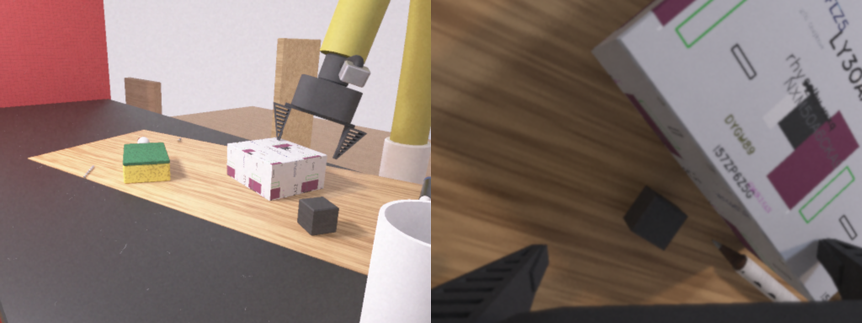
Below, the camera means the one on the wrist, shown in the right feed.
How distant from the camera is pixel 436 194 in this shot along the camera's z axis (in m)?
0.149

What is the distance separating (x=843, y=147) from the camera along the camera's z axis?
0.128 m

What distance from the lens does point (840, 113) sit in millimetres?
125

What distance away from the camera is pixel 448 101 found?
143 mm

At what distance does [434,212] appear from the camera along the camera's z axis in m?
0.150

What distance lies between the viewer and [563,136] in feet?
0.515

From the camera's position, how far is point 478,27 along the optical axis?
0.141 m

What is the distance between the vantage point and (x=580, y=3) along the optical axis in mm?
148

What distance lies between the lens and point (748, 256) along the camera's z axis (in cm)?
19.4
